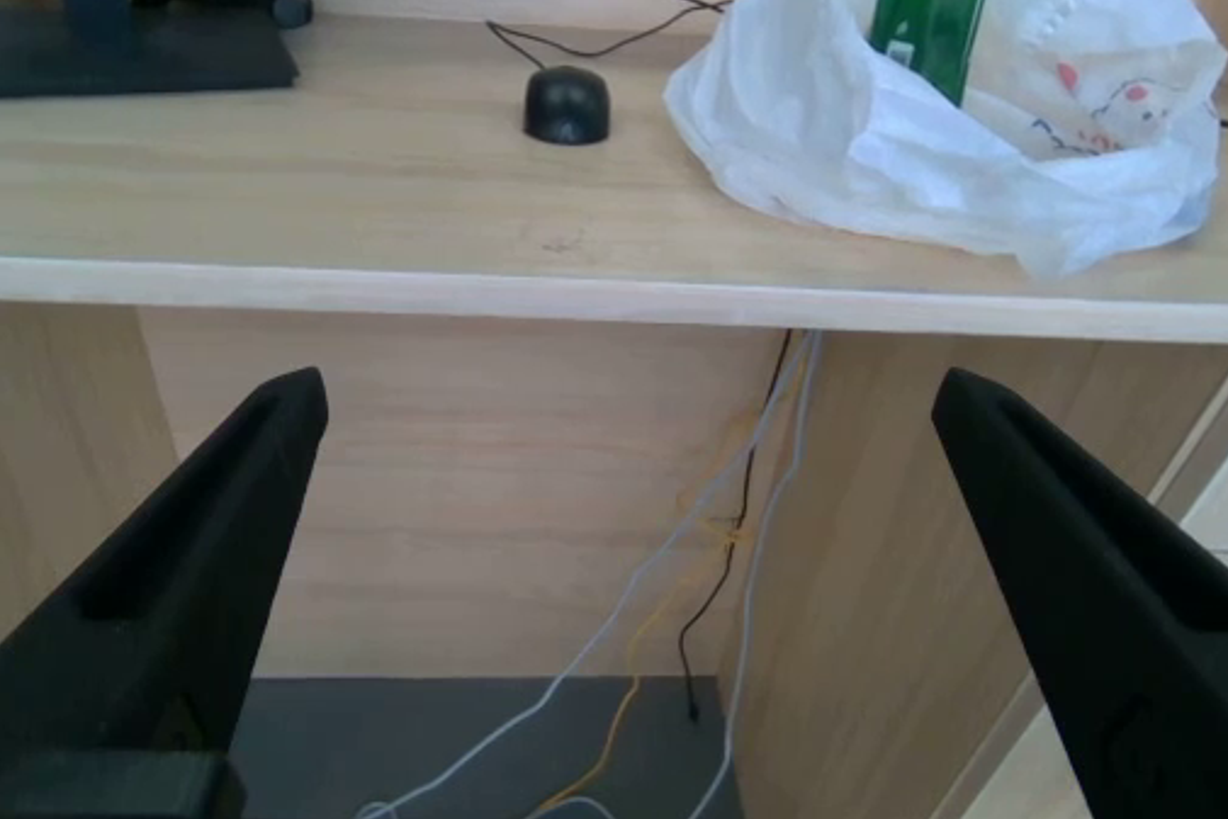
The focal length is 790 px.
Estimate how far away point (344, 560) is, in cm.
109.5
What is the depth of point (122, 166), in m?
0.389
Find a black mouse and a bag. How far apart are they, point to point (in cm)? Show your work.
Black mouse: at (565, 93), depth ≈ 45.1 cm
Bag: at (944, 171), depth ≈ 30.2 cm
Gap in the image plane ≈ 17.5 cm
Depth gap = 45.1 - 30.2 = 14.9 cm
Distance = sqrt(gap in the image plane^2 + depth gap^2) = sqrt(17.5^2 + 14.9^2) = 23.0 cm
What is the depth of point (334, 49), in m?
0.577
